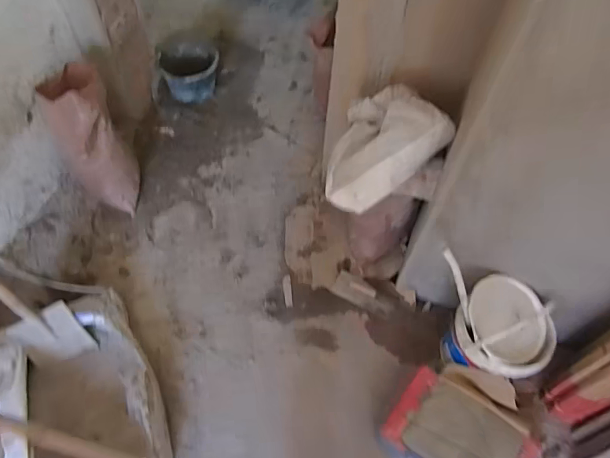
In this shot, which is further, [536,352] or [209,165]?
[209,165]

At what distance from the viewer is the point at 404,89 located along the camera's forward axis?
4.069 feet

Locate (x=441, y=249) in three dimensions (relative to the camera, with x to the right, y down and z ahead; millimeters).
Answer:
(368, 62, 1229)

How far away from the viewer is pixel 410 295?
1502mm

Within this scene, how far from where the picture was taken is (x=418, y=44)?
4.082ft

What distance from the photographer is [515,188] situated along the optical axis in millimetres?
1069

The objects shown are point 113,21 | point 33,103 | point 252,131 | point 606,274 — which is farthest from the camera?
point 252,131

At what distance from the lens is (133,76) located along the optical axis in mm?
1783

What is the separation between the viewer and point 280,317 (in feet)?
4.842

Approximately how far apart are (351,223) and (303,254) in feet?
0.673

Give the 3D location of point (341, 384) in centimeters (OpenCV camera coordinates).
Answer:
(11.6, 50.8, 138.4)

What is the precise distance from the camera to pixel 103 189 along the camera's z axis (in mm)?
1577

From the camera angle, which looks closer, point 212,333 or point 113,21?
point 212,333

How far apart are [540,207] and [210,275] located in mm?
1021

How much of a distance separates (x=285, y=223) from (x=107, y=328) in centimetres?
72.9

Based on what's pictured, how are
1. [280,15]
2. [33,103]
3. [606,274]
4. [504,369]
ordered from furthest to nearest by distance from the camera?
1. [280,15]
2. [33,103]
3. [504,369]
4. [606,274]

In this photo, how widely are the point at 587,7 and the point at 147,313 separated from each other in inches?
52.44

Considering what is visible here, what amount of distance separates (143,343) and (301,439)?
59.3 centimetres

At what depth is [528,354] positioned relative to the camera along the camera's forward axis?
1.219 metres

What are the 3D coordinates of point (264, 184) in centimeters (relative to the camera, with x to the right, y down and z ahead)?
(-16.8, -16.8, 177.0)

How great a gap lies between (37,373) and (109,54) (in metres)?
1.149

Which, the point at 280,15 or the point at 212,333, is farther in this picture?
the point at 280,15

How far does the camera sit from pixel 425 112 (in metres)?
1.212
